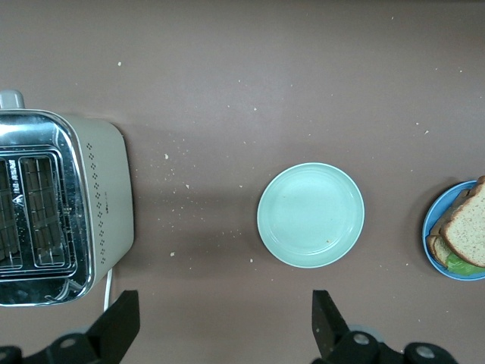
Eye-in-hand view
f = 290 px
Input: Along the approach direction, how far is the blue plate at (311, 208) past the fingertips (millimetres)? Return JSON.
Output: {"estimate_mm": 391}
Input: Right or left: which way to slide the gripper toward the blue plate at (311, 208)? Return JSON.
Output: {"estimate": "right"}
